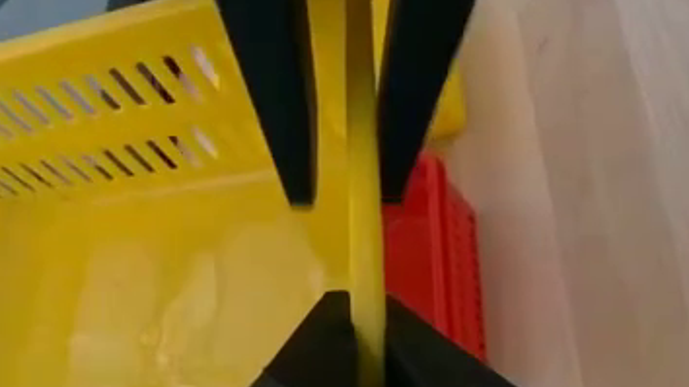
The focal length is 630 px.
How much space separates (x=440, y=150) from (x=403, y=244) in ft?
0.188

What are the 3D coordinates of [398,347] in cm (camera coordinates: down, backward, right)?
(2.0, -8.3, 0.7)

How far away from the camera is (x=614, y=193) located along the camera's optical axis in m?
0.292

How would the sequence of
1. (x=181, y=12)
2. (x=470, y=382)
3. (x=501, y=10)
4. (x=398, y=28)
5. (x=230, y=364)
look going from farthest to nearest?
(x=501, y=10), (x=230, y=364), (x=181, y=12), (x=398, y=28), (x=470, y=382)

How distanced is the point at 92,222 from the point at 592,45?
0.815 feet

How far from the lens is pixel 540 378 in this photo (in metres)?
0.293

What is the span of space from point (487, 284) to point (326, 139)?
0.195m

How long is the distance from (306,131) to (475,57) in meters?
0.277

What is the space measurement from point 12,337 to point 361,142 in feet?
0.467

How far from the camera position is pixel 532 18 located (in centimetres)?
34.0

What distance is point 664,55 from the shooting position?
0.292 meters

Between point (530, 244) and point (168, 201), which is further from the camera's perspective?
point (530, 244)

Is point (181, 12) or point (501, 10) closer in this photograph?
point (181, 12)

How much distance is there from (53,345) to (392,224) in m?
0.206

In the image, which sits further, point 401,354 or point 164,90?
point 164,90

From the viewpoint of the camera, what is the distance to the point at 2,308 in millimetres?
188

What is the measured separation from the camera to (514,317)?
30.8 cm

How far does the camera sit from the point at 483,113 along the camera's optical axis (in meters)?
0.346

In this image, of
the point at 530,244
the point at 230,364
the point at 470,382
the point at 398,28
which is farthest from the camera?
the point at 530,244

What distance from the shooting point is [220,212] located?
172 millimetres

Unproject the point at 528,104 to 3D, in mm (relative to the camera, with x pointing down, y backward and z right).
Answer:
(-46, -330, 94)

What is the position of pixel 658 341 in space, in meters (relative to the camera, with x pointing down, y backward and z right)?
(0.062, -0.266, 0.130)

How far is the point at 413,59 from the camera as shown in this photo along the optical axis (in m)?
0.093
